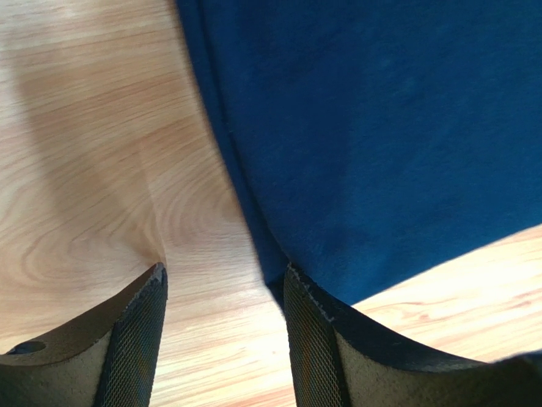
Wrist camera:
(1) How far forward of the tool tip is the navy t-shirt seen at (398, 135), along the tool axis? Roughly is fine.
Solution: 0.04 m
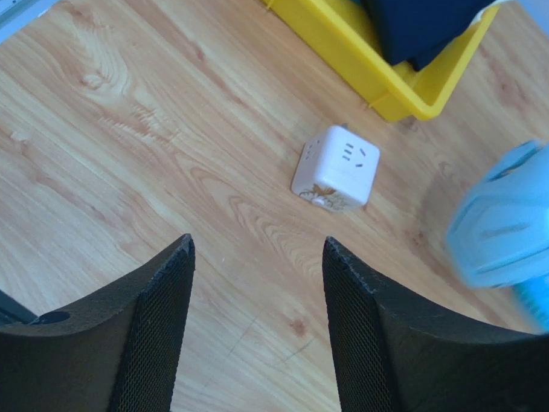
(2) How far forward of the tool tip is the headphones seen at (538, 235), along the tool axis? Roughly is fine.
Solution: 0.09 m
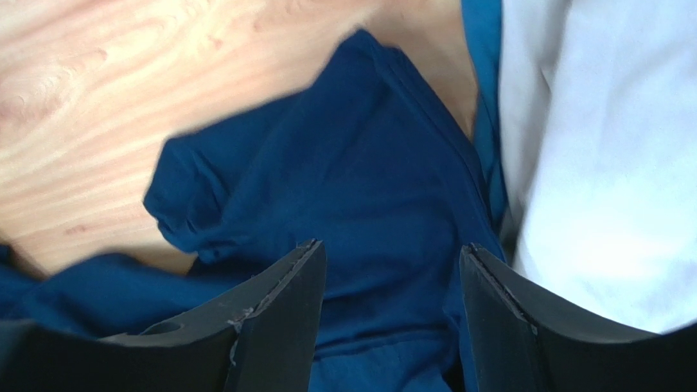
(3) How far forward of the tool tip is the beige t-shirt seen at (661, 146), along the tool axis? Roughly is fine.
Solution: 0.06 m
